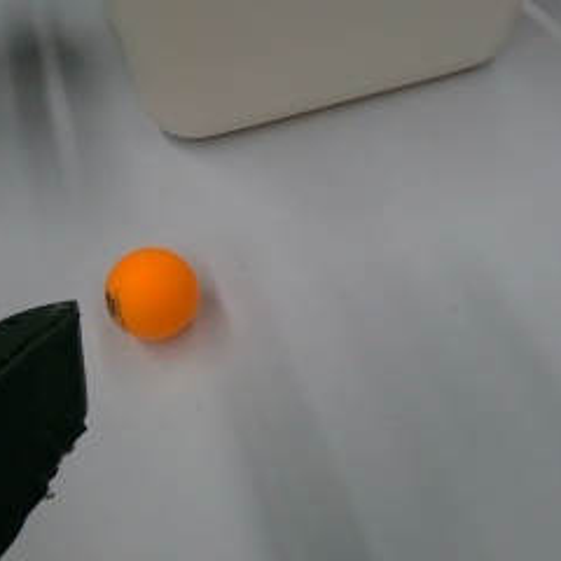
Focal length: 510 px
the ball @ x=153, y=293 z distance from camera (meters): 0.208
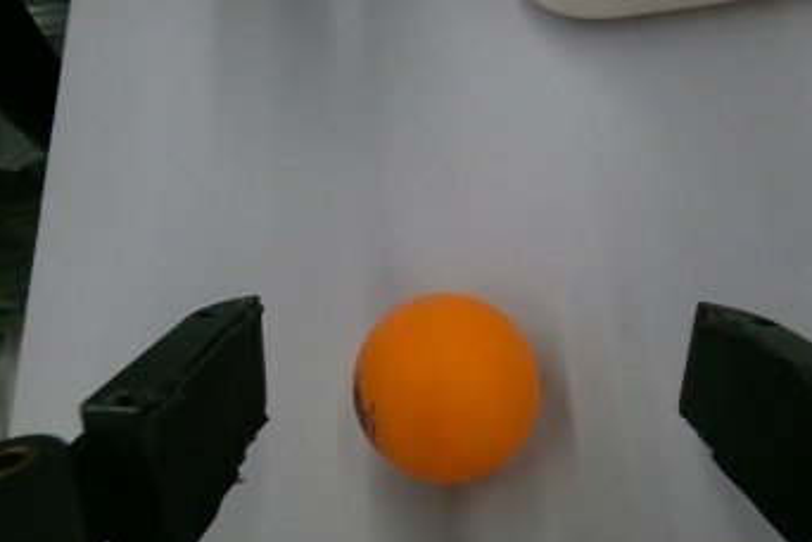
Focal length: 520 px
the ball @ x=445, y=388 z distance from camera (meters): 0.100
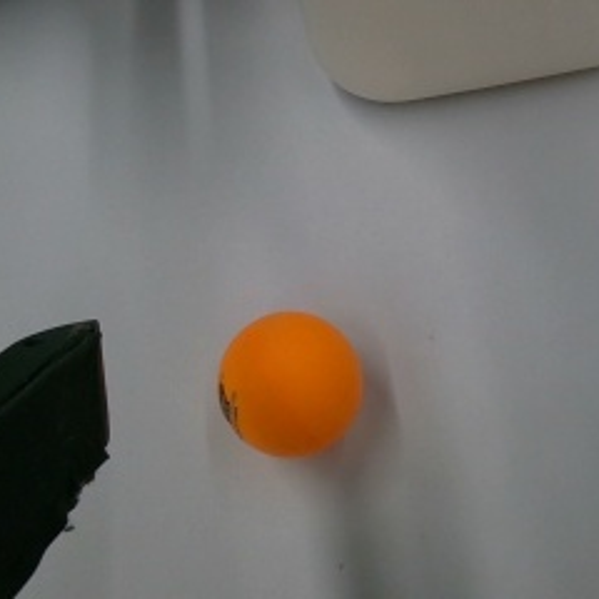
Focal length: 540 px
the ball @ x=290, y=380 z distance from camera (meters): 0.138
